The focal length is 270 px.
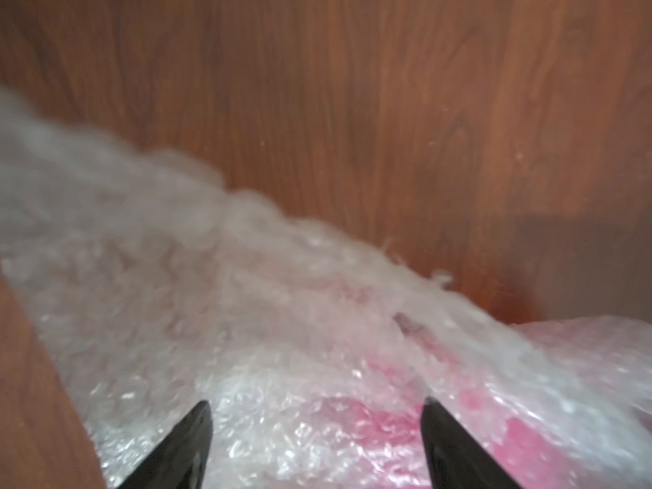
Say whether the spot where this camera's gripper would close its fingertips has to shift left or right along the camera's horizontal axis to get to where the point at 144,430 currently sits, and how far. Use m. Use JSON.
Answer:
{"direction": "left", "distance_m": 0.093}

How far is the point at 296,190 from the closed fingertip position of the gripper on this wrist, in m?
0.083

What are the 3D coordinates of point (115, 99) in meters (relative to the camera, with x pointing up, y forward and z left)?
(0.049, 0.098, 0.076)

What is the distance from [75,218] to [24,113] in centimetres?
3.5

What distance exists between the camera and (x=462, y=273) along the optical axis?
17.2 centimetres

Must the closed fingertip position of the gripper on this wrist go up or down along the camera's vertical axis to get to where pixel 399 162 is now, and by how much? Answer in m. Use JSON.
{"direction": "up", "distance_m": 0.090}

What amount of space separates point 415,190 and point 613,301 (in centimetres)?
21.9

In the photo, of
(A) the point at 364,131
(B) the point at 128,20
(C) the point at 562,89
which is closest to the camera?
(B) the point at 128,20

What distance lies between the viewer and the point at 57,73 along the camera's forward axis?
92 millimetres

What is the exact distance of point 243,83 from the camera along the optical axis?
0.355ft

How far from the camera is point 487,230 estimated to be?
0.549 feet

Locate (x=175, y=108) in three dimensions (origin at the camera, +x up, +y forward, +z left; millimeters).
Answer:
(49, 104, 58)

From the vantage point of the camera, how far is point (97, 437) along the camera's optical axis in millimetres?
134

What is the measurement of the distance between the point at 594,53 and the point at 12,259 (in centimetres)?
28.8

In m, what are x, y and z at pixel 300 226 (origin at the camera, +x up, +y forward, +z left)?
(0.008, 0.132, 0.013)

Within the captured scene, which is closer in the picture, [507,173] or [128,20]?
[128,20]

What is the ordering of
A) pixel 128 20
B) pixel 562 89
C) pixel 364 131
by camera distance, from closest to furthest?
1. pixel 128 20
2. pixel 364 131
3. pixel 562 89

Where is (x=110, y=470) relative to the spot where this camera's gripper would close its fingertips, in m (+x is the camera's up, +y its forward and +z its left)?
(-0.061, 0.047, 0.114)

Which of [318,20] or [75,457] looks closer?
[318,20]

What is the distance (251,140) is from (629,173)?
24.5 cm

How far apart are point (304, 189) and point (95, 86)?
83 millimetres

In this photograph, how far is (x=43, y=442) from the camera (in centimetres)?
12.8

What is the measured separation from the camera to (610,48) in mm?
153

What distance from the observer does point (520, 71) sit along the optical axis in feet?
0.465

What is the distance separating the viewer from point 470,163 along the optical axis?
0.491 ft

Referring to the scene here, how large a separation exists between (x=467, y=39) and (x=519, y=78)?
0.037 meters

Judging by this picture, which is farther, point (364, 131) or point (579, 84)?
point (579, 84)
